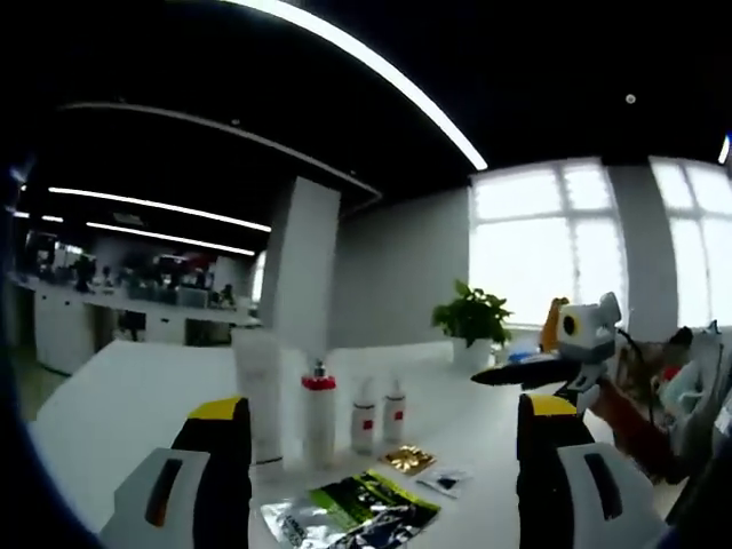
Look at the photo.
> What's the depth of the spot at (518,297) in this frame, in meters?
The spot at (518,297) appears at a camera distance of 2.18 meters.
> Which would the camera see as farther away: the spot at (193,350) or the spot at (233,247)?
Of the two, the spot at (193,350) and the spot at (233,247), the farther is the spot at (233,247).
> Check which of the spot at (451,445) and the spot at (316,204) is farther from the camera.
Measured from the camera, the farther of the spot at (451,445) and the spot at (316,204) is the spot at (316,204).
